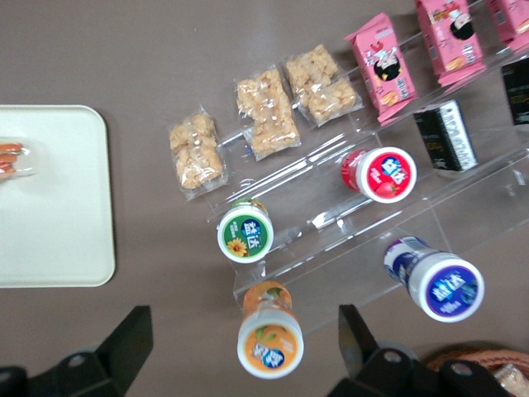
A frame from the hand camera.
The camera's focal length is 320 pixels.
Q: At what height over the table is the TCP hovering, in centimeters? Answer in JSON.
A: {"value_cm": 32.8}
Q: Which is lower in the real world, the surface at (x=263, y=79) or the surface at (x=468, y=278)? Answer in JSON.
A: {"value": "surface at (x=263, y=79)"}
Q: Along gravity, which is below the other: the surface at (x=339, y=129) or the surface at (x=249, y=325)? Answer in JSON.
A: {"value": "surface at (x=339, y=129)"}
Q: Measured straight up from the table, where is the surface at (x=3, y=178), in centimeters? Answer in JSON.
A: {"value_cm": 1.5}
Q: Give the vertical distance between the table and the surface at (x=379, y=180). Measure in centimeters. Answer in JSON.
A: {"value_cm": 17.0}
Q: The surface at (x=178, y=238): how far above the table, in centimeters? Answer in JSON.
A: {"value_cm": 0.0}
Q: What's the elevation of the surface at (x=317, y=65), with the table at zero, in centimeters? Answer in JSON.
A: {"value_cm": 3.5}
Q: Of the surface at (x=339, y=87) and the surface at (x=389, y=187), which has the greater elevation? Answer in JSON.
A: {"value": "surface at (x=389, y=187)"}
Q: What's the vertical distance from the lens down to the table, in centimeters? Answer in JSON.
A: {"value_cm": 47.5}
